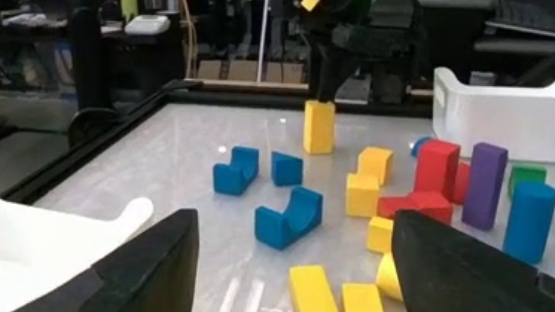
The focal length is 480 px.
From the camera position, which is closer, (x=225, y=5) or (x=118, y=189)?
(x=118, y=189)

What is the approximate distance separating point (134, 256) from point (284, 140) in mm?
565

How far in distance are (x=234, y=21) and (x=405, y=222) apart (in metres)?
3.255

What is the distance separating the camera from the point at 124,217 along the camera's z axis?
0.327 m

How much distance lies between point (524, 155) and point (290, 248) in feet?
1.108

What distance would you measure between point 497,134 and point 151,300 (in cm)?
57.8

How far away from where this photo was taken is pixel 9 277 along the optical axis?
0.360 meters

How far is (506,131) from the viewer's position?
1.892 ft

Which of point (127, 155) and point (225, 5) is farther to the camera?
point (225, 5)

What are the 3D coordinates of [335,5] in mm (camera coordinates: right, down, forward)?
(60, -158, 510)

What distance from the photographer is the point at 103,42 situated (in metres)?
1.960

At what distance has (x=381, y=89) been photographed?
749 millimetres

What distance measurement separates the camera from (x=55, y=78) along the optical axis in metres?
3.362

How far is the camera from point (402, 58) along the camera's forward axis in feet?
2.319

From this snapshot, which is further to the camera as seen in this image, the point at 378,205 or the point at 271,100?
the point at 271,100

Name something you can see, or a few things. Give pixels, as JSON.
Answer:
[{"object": "table", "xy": [191, 198]}]

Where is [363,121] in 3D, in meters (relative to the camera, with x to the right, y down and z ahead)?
(0.125, -0.051, 0.717)

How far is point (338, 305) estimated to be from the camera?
34.4cm
